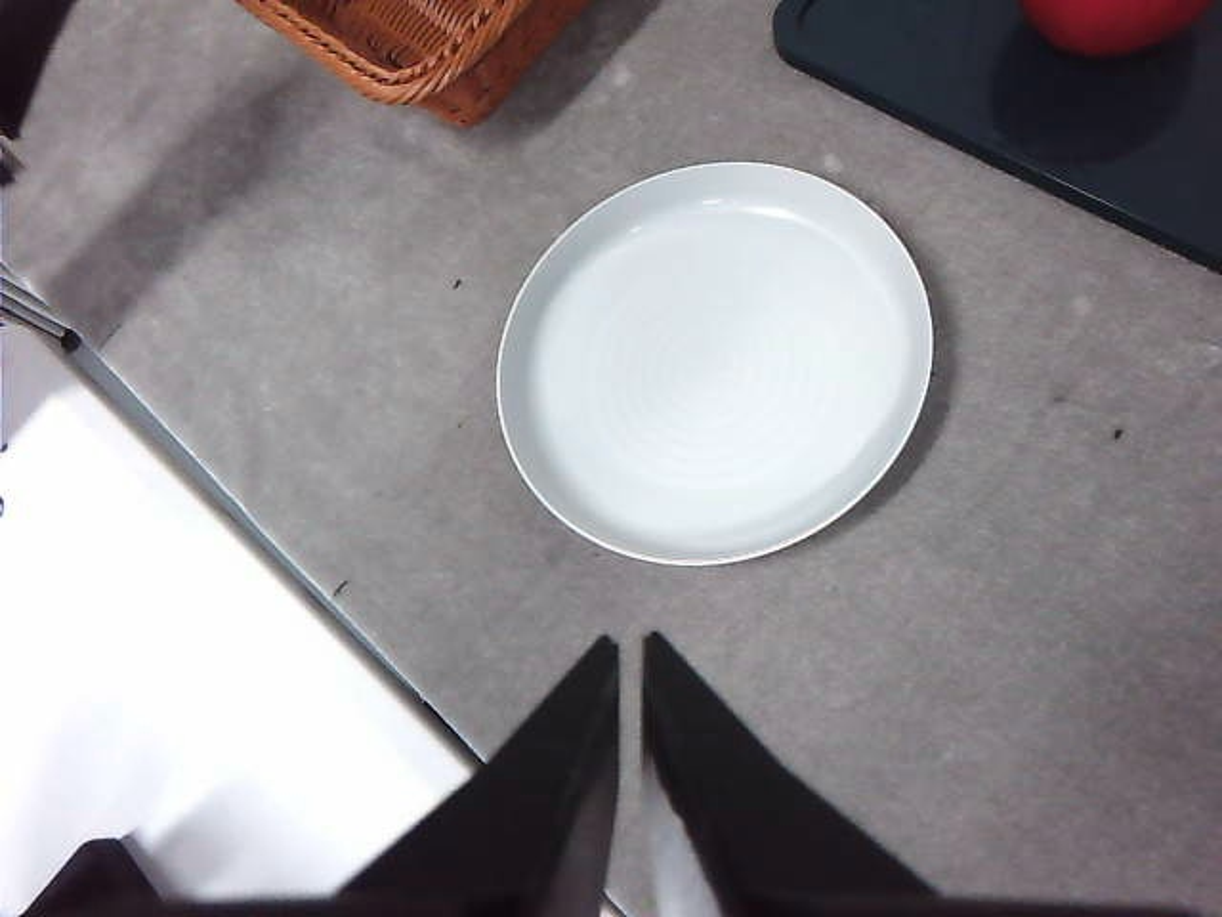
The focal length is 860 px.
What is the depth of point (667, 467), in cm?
36.5
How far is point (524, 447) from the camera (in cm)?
37.5
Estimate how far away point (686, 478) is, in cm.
36.1
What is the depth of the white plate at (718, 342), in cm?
36.7
